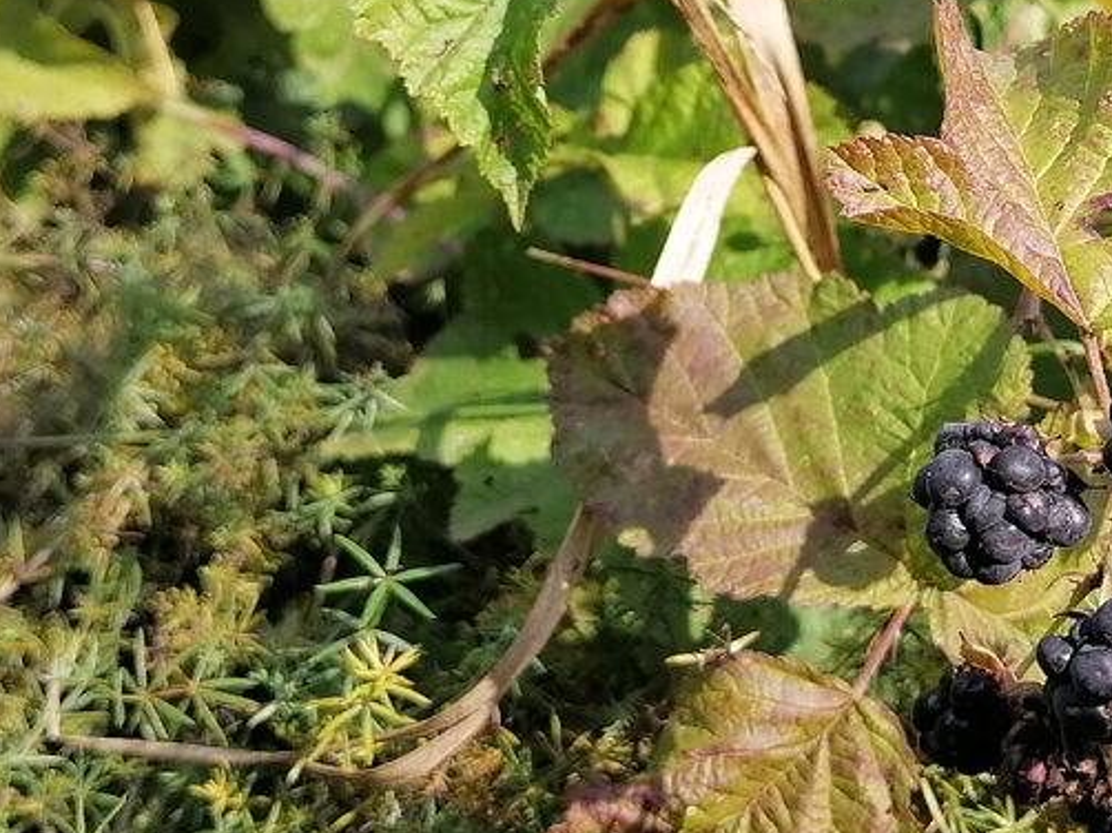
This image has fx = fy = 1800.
the spot at pixel 71,426 vs the spot at pixel 645,322 closest ... the spot at pixel 645,322
depth at the serrated green leaf at 774,424 ... 0.183 m
the spot at pixel 769,435 distance from lens ... 0.183 m
the spot at pixel 200,625 depth (from camera) ... 0.206 m
distance between the spot at pixel 200,625 and the spot at pixel 769,435 ... 0.073 m
